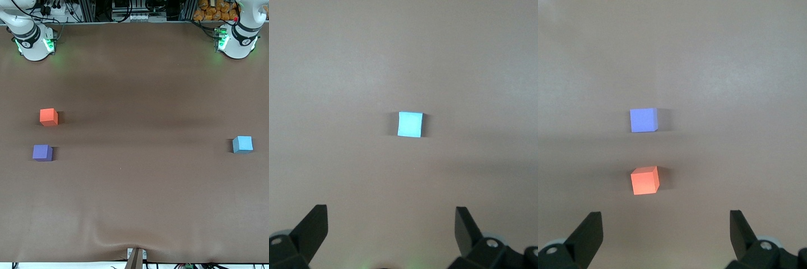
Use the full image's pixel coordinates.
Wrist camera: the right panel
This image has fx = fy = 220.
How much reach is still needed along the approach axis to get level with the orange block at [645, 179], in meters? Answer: 0.413 meters or so.
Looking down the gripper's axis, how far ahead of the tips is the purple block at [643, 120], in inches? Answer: Close to 15.8 inches.
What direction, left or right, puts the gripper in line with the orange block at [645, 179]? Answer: Hmm, left.
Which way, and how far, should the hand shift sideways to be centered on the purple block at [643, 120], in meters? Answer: Close to 0.080 meters to the left.
